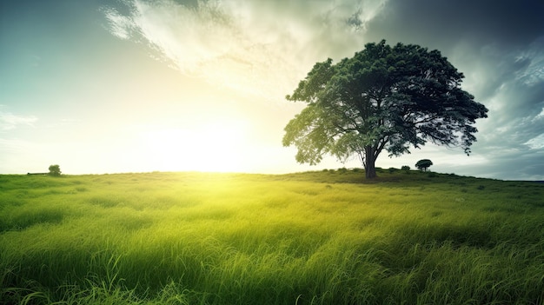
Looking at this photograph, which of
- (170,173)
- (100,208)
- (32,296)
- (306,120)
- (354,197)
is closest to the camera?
(32,296)

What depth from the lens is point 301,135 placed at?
22.3 metres

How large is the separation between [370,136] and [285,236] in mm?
14541

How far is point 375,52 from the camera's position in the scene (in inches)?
798

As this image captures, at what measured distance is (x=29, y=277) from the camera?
272 centimetres

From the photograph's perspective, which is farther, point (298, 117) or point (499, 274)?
point (298, 117)

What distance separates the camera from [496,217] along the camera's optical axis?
6.01 meters

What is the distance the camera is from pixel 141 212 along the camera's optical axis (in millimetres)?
6371

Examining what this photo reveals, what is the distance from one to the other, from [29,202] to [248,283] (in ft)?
32.3

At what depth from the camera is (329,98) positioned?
754 inches

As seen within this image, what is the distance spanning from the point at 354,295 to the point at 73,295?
2.68 m

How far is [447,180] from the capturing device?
20828 mm

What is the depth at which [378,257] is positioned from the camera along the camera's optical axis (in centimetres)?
352

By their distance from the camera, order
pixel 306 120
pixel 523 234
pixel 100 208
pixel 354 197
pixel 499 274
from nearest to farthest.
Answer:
1. pixel 499 274
2. pixel 523 234
3. pixel 100 208
4. pixel 354 197
5. pixel 306 120

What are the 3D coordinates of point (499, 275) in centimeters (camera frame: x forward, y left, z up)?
(274, -278, -151)

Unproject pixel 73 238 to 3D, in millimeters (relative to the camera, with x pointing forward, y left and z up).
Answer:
(3580, 3168, -1373)

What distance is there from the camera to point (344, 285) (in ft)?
8.04

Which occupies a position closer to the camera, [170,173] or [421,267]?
[421,267]

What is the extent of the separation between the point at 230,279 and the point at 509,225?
6.57 metres

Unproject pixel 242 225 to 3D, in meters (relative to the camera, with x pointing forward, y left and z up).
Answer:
(4.64, 0.62, -1.51)

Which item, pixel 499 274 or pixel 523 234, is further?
pixel 523 234

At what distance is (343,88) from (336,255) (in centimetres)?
1734

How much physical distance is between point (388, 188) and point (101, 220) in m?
15.3
